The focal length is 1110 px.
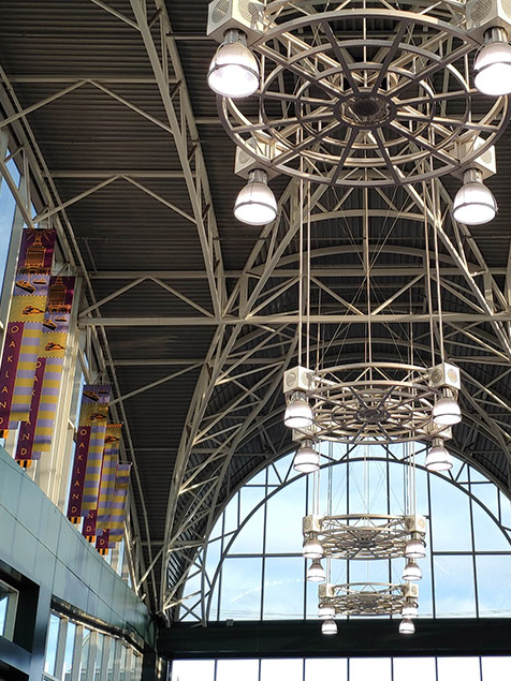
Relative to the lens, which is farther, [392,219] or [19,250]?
[392,219]

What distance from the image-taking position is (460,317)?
23556 millimetres

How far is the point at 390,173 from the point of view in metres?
10.2

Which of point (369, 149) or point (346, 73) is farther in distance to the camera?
point (369, 149)

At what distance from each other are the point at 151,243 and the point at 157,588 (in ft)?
51.8

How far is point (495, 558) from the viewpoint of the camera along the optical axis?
3857 centimetres

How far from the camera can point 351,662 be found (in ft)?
126

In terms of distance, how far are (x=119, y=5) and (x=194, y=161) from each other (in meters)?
4.52

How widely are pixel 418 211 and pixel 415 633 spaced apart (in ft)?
60.7

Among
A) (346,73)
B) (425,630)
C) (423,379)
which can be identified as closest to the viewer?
(346,73)

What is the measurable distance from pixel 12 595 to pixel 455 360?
46.9 ft

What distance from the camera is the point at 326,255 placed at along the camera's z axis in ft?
96.8

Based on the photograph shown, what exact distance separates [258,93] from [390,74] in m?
1.17

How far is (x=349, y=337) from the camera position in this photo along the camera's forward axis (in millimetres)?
35647

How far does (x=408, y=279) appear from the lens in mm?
30355

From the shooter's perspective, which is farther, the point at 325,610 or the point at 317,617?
the point at 317,617

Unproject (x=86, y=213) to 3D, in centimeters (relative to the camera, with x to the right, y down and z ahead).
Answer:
(-382, -291, 2561)

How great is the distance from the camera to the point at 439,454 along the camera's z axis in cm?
1626

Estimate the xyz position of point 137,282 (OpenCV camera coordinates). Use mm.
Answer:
(-2735, -1385, 26432)

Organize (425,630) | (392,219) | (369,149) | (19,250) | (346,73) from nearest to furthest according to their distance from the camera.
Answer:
(346,73) → (369,149) → (19,250) → (392,219) → (425,630)

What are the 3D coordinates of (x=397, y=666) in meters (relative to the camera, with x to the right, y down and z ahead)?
(4.83, 10.94, 38.13)

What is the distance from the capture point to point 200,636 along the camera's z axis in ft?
127

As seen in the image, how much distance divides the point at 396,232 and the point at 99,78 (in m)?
10.3
